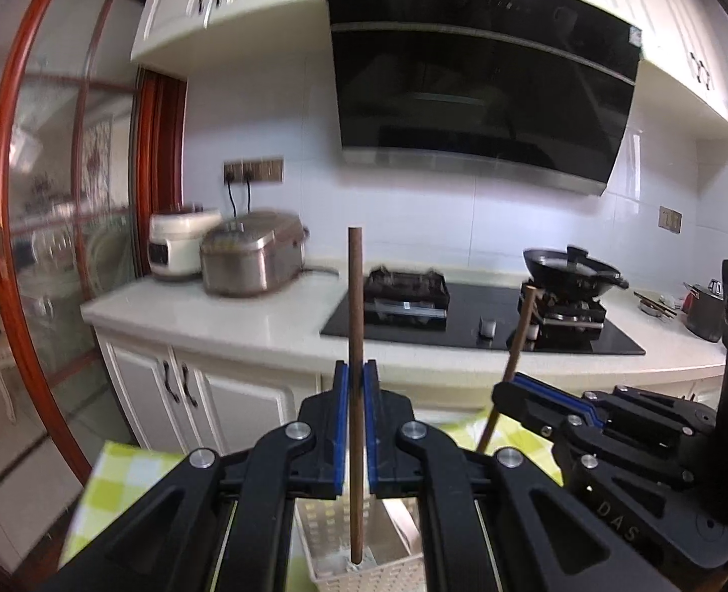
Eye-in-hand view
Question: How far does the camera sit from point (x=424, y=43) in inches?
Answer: 23.1

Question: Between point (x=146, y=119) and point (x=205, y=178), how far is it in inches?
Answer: 15.6

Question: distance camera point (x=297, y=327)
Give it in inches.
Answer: 25.5

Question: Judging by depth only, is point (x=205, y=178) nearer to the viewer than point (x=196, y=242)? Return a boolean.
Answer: false

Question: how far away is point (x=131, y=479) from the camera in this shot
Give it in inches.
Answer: 12.0

